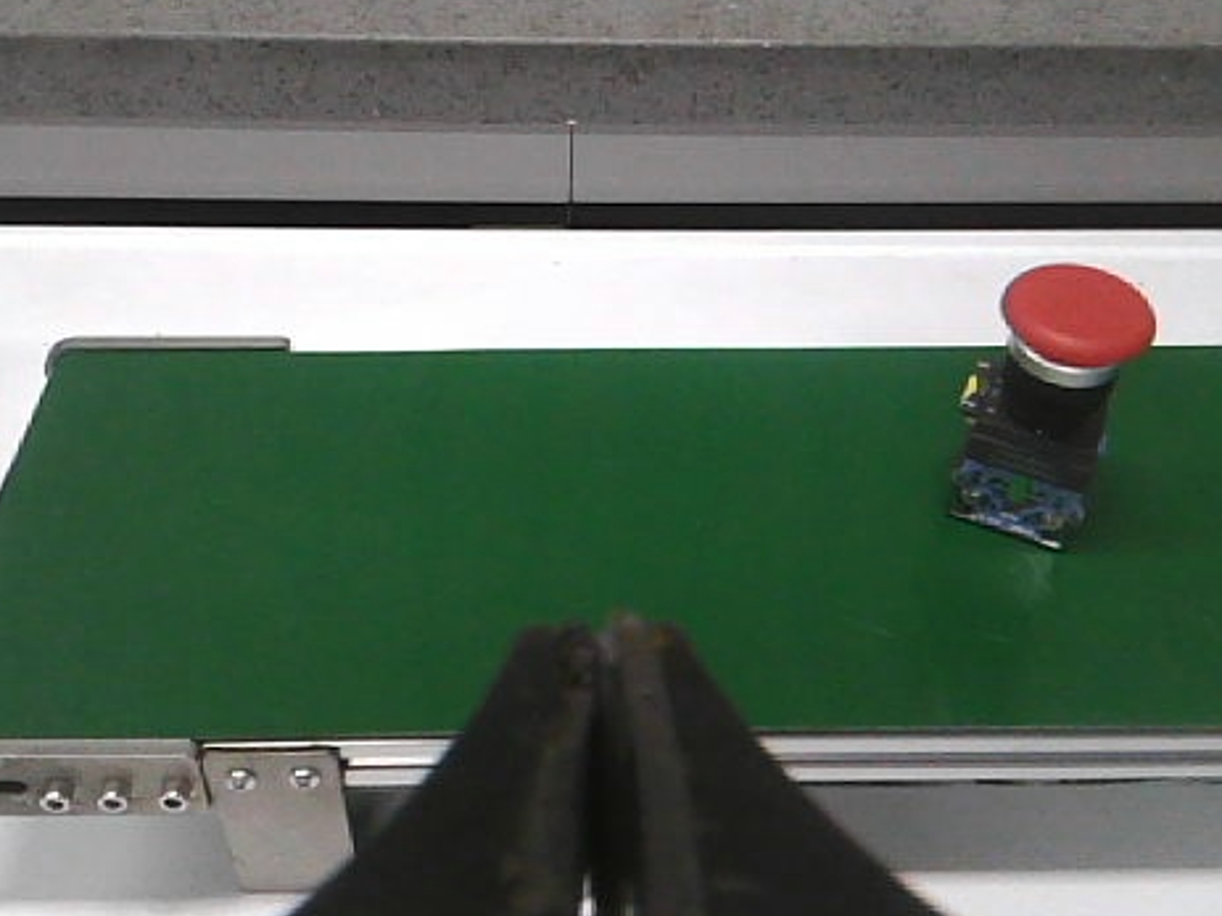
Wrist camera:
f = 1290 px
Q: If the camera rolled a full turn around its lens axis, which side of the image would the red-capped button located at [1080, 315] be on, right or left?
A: Right.
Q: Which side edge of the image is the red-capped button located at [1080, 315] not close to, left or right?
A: Left.
